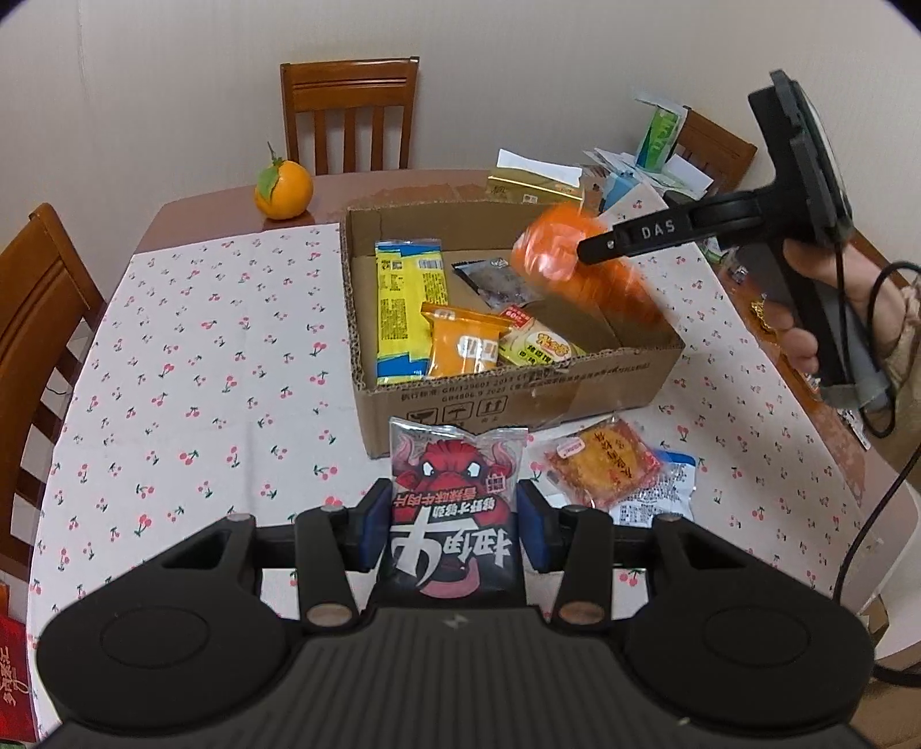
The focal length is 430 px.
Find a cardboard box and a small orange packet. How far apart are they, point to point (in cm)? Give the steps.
Cardboard box: at (631, 365), depth ≈ 29.6 cm
Small orange packet: at (465, 336), depth ≈ 30.7 cm
Gap across the image ≈ 12.4 cm
Depth gap = 30.7 - 29.6 = 1.1 cm
Distance = sqrt(gap across the image^2 + depth gap^2) = sqrt(12.4^2 + 1.1^2) = 12.4 cm
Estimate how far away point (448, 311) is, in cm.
31.7
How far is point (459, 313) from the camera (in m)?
0.317
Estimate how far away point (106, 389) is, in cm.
30.4
